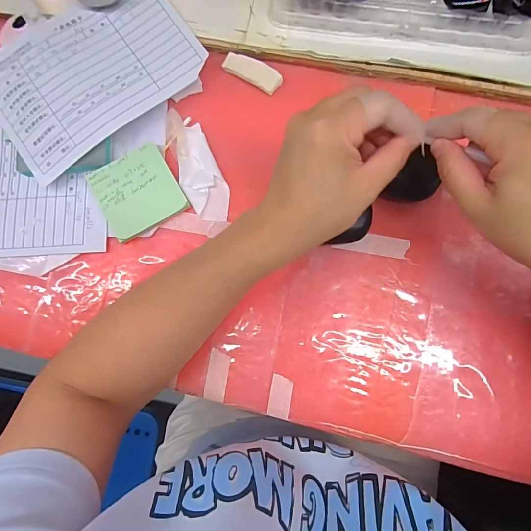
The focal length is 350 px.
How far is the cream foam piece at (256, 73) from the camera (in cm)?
35.9
